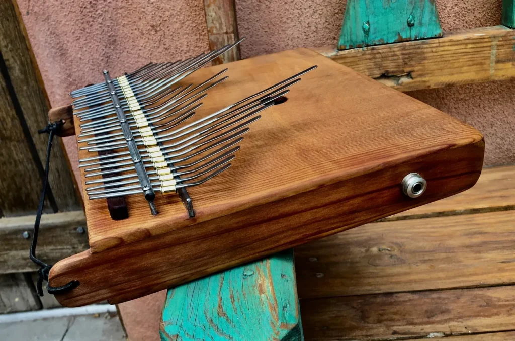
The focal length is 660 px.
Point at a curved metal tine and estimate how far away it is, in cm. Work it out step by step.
Position in the image: (188, 145)
Opposite edges: (86, 171), (260, 116)
Size in the image = sqrt((260 - 86)**2 + (171 - 116)**2) = 182 px
Physical size ~ 12.0 cm
Distance from the camera = focal length * physical size / size in the image = 660 * 12.0 / 182 = 43.5 cm
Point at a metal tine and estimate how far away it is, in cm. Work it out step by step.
Position in the image: (208, 116)
Opposite edges: (81, 162), (312, 67)
Size in the image = sqrt((312 - 81)**2 + (162 - 67)**2) = 250 px
Physical size ~ 16.6 cm
Distance from the camera = focal length * physical size / size in the image = 660 * 16.6 / 250 = 43.8 cm
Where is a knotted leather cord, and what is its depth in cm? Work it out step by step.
Position in the image: (38, 220)
Opposite edges: (41, 295), (49, 124)
Size in the image = sqrt((49 - 41)**2 + (295 - 124)**2) = 171 px
Physical size ~ 11.4 cm
Distance from the camera = focal length * physical size / size in the image = 660 * 11.4 / 171 = 44.0 cm
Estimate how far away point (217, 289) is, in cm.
40.2
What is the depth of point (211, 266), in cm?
40.7
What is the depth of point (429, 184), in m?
0.433
